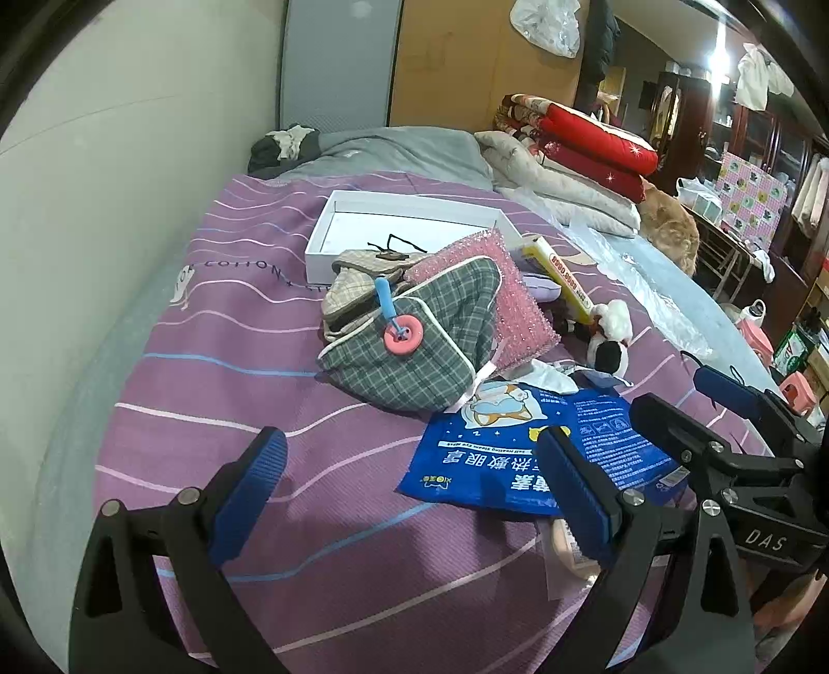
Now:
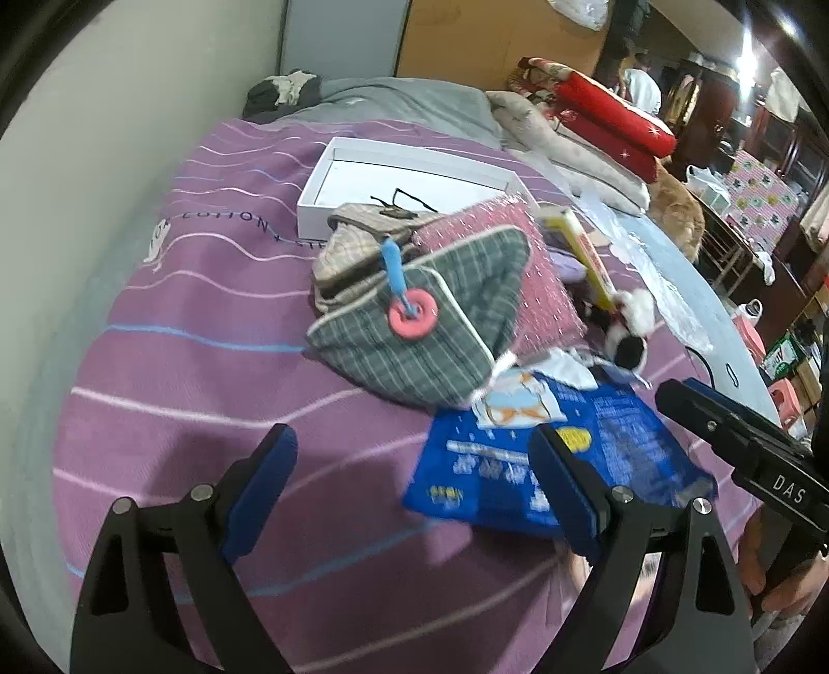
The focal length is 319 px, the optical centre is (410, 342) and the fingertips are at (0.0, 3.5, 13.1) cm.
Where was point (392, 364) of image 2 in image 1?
[388, 378]
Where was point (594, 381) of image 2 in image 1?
[576, 387]
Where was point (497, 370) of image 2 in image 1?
[479, 379]
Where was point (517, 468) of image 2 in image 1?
[499, 458]
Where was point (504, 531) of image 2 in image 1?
[489, 508]
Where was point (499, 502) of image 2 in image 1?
[485, 486]
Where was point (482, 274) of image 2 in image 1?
[458, 297]
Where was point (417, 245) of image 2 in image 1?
[408, 282]
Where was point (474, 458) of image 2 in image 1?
[462, 452]
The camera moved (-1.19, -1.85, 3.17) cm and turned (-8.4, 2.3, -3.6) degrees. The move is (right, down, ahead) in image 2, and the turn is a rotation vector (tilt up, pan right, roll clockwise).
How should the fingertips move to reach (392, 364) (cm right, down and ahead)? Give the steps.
Match in image 1: (388, 378)
Lens distortion: small
Without the rotation = (388, 378) rotated by (8.4, -2.3, 3.6) degrees = (374, 329)
Parallax in y = 329 - 364 = -35 px
Pixels from centre = 329 - 342 = -13 px
Depth = (focal length * move down - pixels from centre * move ahead) / parallax = (319 * (-1.85) - (-13) * 3.17) / (-35) = (-590.15 - (-41.21)) / (-35) = -548.94 / (-35) = 15.7 cm
Right of the camera = (x - centre x) * depth / focal length = (392 - 410) * 15.7 / 319 = -0.9 cm
Down from the camera = (y - centre y) * depth / focal length = (364 - 342) * 15.7 / 319 = 1.1 cm
From the fingertips = (right, down, depth) - fingertips = (-0.9, 1.1, 15.7) - (0.0, 3.5, 13.1) = (-0.9, -2.4, 2.6) cm
Is that point where the fingertips would close? no
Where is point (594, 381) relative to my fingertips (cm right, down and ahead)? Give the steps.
Match in image 1: (576, 387)
Lens distortion: too large to triangulate
Estimated depth ~ 19.2 cm
Right of the camera ~ 12.6 cm
Down from the camera ~ 2.7 cm
From the fingertips = (right, down, depth) - fingertips = (12.6, 2.7, 19.2) - (0.0, 3.5, 13.1) = (12.6, -0.8, 6.1) cm
Is that point where the fingertips would close? no
